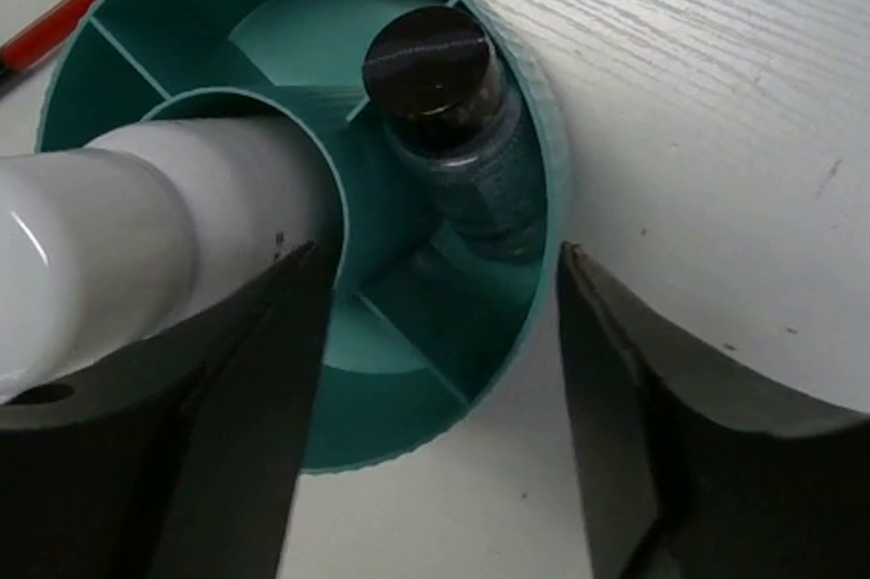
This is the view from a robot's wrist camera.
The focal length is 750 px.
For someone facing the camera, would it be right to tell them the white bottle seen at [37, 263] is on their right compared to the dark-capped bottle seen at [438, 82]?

yes

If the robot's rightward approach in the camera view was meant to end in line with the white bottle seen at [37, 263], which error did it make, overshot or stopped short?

overshot

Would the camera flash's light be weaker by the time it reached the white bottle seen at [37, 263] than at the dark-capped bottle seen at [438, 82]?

no

